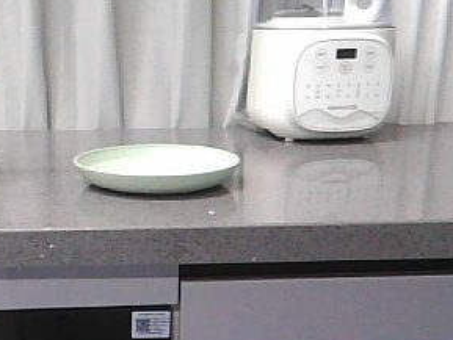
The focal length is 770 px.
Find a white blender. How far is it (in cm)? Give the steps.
Location: (322, 41)
Edge pixels: (253, 32), (394, 32)
Apparent span = 394 - 253 = 141 px
Actual span ~ 20.5 cm
Depth = focal length * actual span / apparent span = 770 * 20.5 / 141 = 112.0 cm
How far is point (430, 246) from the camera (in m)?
0.77
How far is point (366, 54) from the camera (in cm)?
112.5
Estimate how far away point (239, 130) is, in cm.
130.0
